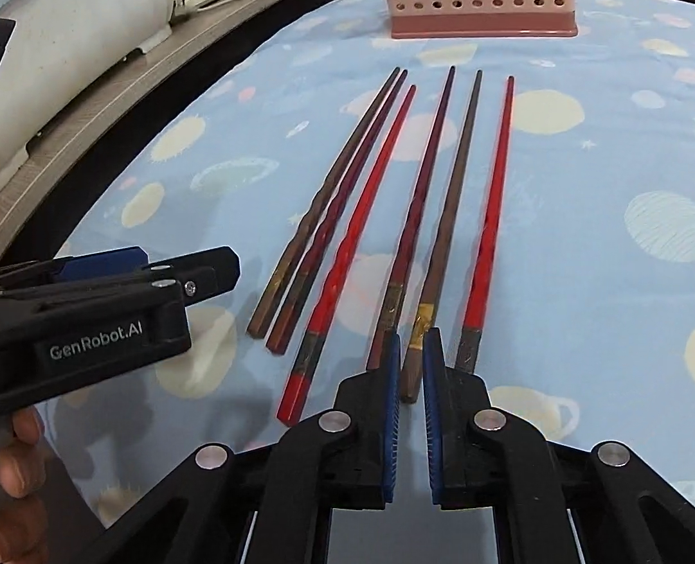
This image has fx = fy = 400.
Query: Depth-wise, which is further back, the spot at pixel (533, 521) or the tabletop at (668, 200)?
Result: tabletop at (668, 200)
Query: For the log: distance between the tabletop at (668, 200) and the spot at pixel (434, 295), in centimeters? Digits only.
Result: 13.0
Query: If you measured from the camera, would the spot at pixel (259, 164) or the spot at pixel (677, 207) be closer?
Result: spot at pixel (677, 207)
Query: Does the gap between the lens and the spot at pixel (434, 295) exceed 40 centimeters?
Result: No
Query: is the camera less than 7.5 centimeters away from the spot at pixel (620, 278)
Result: No
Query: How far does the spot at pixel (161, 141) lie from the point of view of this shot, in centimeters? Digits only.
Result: 35.6
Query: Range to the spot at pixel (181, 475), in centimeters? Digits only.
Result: 6.1
